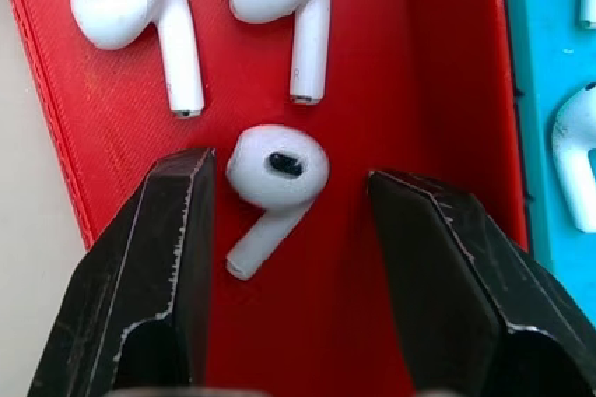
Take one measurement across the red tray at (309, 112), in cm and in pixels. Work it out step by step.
Real size ≈ 7.7 cm
Edges: (54, 136), (512, 93)
Size in the image = √((512 - 54)² + (136 - 93)²) = 460 px
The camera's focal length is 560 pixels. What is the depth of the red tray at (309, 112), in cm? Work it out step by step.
Depth = focal length × real size / size in the image = 560 × 7.7 / 460 = 9.4 cm
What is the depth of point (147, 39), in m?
0.099
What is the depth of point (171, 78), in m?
0.095
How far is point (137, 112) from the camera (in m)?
0.101
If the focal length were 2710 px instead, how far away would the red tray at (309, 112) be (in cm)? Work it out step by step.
Depth = focal length × real size / size in the image = 2710 × 7.7 / 460 = 45.4 cm
